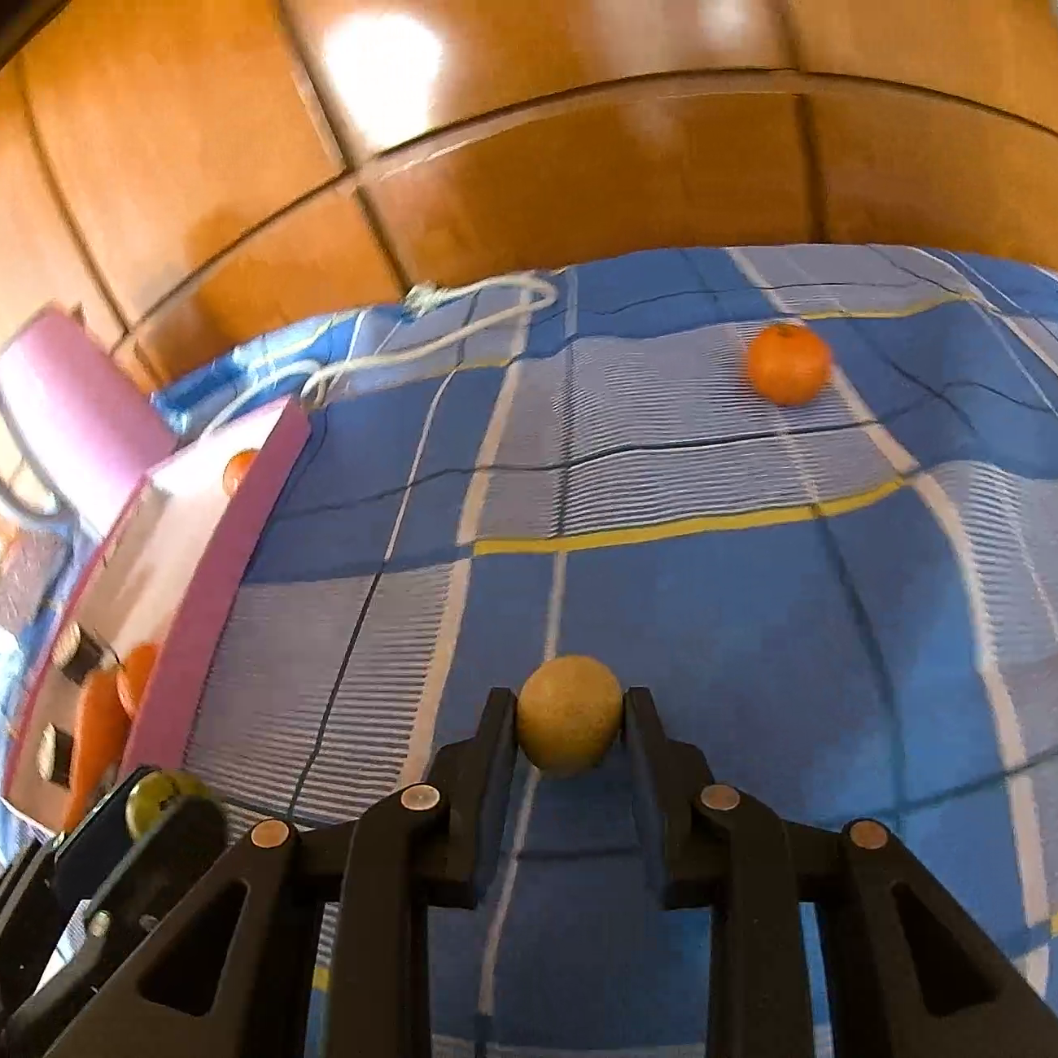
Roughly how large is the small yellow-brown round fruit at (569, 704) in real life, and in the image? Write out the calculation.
Real size ≈ 2.8 cm
Endpoints: (569, 656), (569, 775)
Apparent size = 775 − 656 = 119 px
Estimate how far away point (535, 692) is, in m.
0.112
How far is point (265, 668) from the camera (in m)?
0.179
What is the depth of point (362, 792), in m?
0.132
